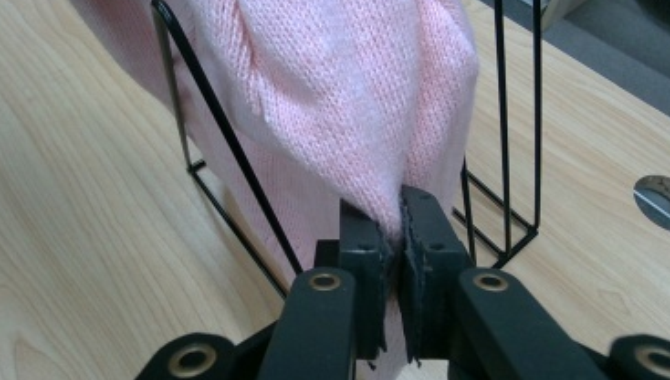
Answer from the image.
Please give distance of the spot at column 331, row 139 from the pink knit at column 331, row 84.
0.012 m

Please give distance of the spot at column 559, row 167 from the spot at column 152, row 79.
0.280 m

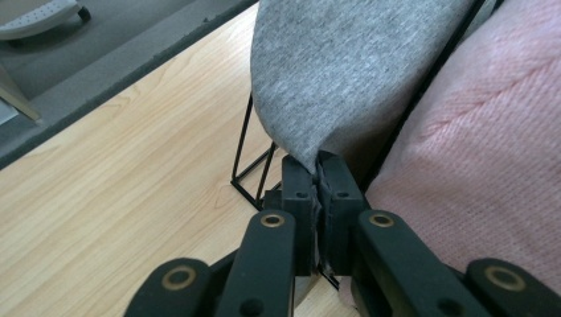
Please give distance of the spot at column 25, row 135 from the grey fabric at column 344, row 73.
1.390 m

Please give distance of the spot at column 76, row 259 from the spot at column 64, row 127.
1.100 m

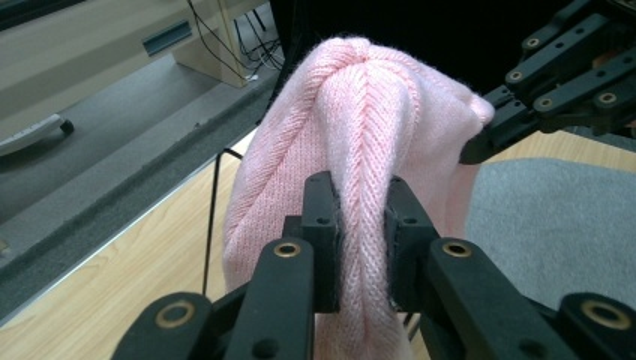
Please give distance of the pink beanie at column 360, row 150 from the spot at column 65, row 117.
1.993 m

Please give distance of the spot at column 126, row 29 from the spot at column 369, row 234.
1.385 m

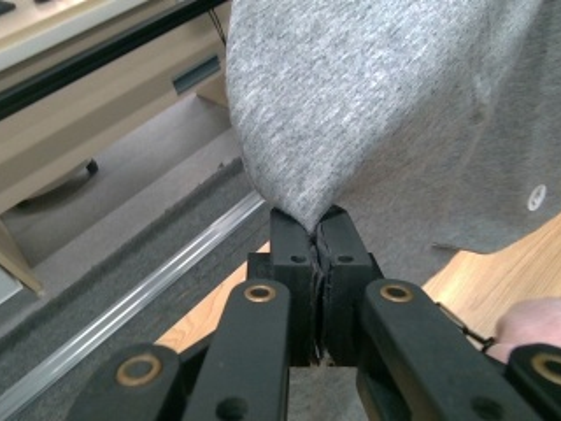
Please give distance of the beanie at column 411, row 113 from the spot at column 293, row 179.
0.034 m

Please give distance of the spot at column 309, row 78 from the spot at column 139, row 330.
1.215 m

